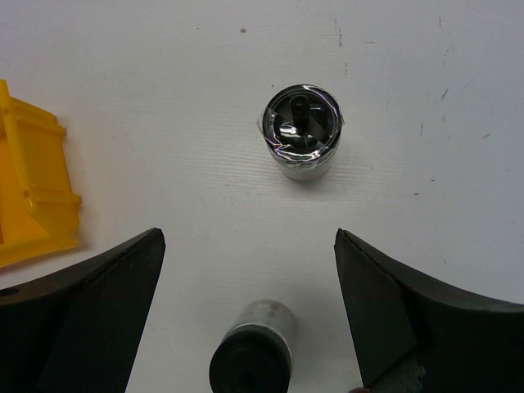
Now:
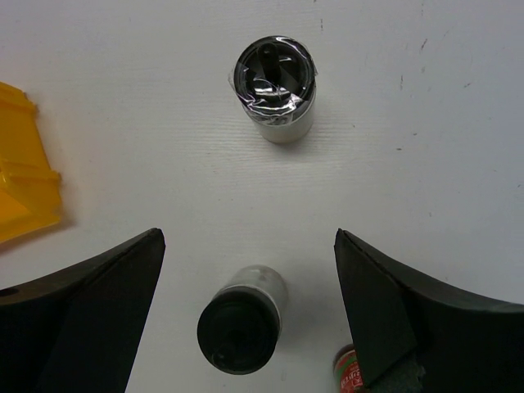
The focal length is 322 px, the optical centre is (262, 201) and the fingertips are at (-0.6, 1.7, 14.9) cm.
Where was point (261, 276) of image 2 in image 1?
[271, 312]
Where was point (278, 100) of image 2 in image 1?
[305, 147]
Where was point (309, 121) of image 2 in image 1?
[329, 163]
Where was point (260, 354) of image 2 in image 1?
out of view
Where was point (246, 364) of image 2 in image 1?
out of view
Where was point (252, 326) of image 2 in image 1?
[264, 367]
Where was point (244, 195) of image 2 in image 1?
[259, 228]
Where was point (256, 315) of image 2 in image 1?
[268, 356]
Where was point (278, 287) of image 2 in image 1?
[288, 323]
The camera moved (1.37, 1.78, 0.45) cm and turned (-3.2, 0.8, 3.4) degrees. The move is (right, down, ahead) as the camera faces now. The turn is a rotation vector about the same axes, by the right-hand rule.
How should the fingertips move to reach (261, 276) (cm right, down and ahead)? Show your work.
Match in image 1: (271, 312)
Lens distortion: small, but the point shifts too little to triangulate reliably
Depth by eye ≈ 30.6 cm
Right of the camera = (x - centre x) × depth / focal length = (261 - 262) × 30.6 / 322 = -0.1 cm
Down from the camera = (y - centre y) × depth / focal length = (276 - 201) × 30.6 / 322 = 7.1 cm
Offset = (right, down, depth) - fingertips = (-0.1, 7.1, 30.6) - (-0.6, 1.7, 14.9) = (0.5, 5.4, 15.7) cm
If I closed now, would that point be between the fingertips? no
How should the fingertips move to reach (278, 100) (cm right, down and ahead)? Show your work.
Match in image 1: (305, 147)
Lens distortion: small
Corrected for the turn = (305, 147) rotated by (3.2, -0.8, -3.4) degrees = (297, 126)
Disparity in y = 126 - 100 = 26 px
Pixels from centre = 126 - 201 = -75 px
Depth = (focal length × move down - pixels from centre × move ahead) / disparity = (322 × 1.78 - (-75) × 0.45) / 26 = (573.16 - (-33.75)) / 26 = 606.91 / 26 = 23.3 cm
Right of the camera = (x - centre x) × depth / focal length = (278 - 262) × 23.3 / 322 = 1.2 cm
Down from the camera = (y - centre y) × depth / focal length = (100 - 201) × 23.3 / 322 = -7.3 cm
Offset = (right, down, depth) - fingertips = (1.2, -7.3, 23.3) - (-0.6, 1.7, 14.9) = (1.8, -9.0, 8.4) cm
If I closed now, would that point be between the fingertips? no
